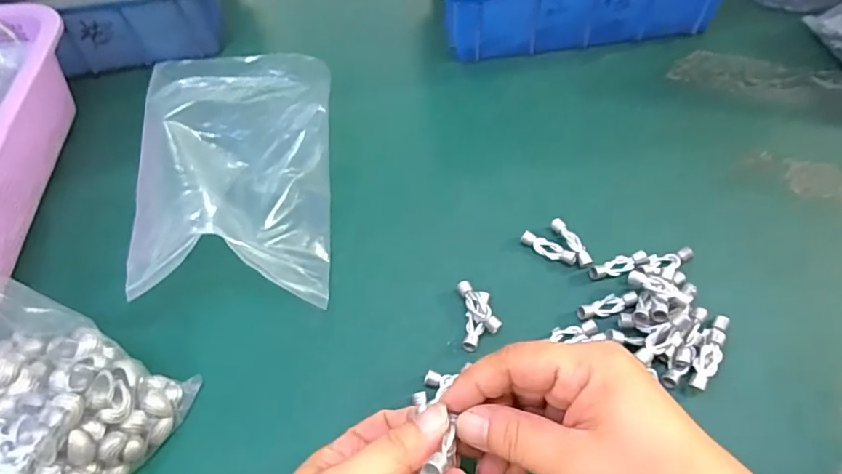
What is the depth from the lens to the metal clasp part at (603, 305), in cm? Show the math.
Edges: (577, 316), (637, 296)
Actual size across the line of sight: about 3.9 cm
Size in pixels = sqrt((637 - 577)^2 + (316 - 296)^2) = 63 px
Focal length: about 530 px
Distance = focal length * actual size / size in pixels = 530 * 3.9 / 63 = 32.8 cm
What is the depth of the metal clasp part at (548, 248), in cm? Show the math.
Edges: (521, 235), (576, 263)
Actual size across the line of sight: about 4.0 cm
Size in pixels = sqrt((576 - 521)^2 + (263 - 235)^2) = 62 px
Distance = focal length * actual size / size in pixels = 530 * 4.0 / 62 = 34.2 cm
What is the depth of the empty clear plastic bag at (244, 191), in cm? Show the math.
Edges: (306, 55), (306, 302)
Actual size across the line of sight: about 17.0 cm
Size in pixels = 302 - 55 = 247 px
Distance = focal length * actual size / size in pixels = 530 * 17.0 / 247 = 36.5 cm
